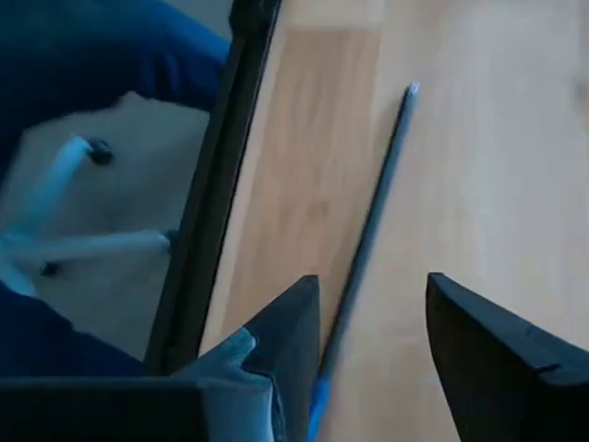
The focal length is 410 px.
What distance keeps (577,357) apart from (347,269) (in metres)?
0.098

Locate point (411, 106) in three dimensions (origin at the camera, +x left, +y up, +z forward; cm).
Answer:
(-5.1, 5.0, 17.0)

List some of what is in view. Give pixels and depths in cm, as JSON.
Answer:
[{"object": "black frame rail", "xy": [211, 184], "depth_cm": 18.0}, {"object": "thin shaft", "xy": [369, 227], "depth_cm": 15.6}]

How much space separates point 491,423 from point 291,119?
0.481 ft

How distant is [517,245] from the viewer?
0.458 ft

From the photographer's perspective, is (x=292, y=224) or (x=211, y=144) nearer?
(x=292, y=224)

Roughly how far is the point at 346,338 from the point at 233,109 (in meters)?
0.116

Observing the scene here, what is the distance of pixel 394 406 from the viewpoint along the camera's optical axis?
0.432 ft

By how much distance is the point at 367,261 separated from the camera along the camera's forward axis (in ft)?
0.497

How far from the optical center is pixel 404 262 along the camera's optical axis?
14.8 centimetres

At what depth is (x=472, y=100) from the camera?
0.540ft

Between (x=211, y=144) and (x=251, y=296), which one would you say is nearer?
(x=251, y=296)

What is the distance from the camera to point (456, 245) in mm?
145

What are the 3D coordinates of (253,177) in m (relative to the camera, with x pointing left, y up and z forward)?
(0.017, 0.019, 0.177)

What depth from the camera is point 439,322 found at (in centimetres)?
8.8

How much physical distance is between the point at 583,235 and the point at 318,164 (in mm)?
105

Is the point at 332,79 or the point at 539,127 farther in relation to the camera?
the point at 332,79

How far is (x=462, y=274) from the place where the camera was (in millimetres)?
141
